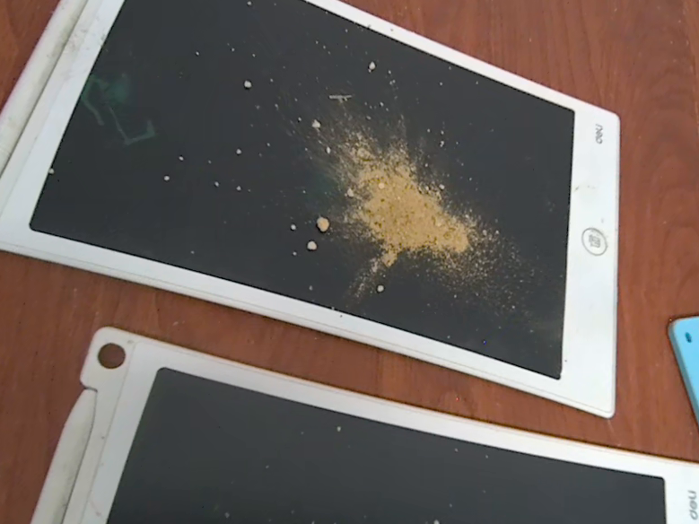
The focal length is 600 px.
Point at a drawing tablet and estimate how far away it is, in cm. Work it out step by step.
Location: (242, 147)
Edge pixels: (26, 67), (617, 229)
Span in pixels = √((617 − 26)² + (229 − 67)²) = 613 px
True span ≈ 25.1 cm
Distance = focal length × true span ÷ span in pixels = 600 × 25.1 ÷ 613 = 24.6 cm
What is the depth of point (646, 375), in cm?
27.2
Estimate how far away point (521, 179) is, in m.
0.282
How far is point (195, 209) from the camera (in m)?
0.225
